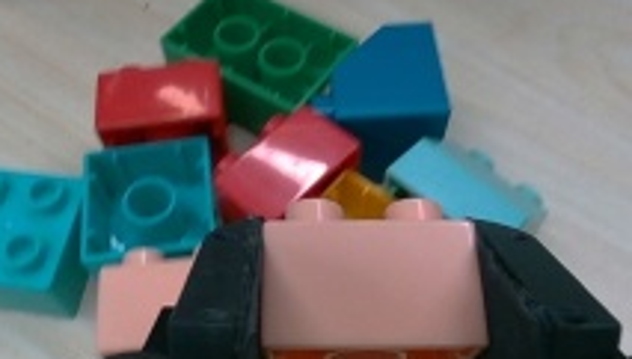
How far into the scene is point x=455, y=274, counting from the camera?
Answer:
~9.2 cm
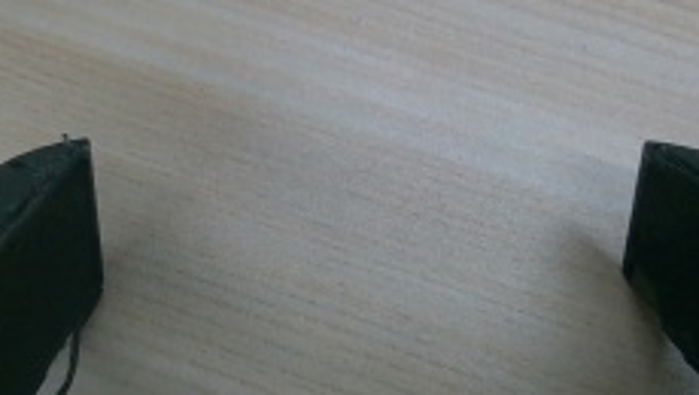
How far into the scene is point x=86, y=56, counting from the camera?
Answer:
~11.7 cm
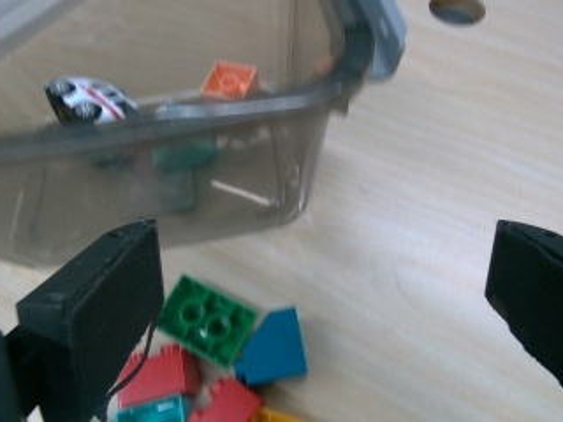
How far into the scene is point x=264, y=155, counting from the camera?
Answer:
~16.3 cm
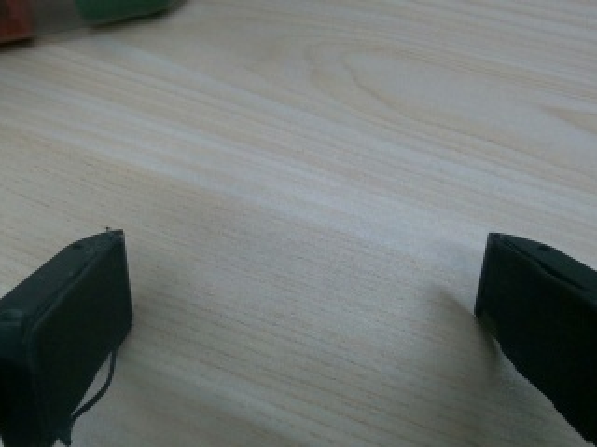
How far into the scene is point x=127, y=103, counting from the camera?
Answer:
~13.0 cm
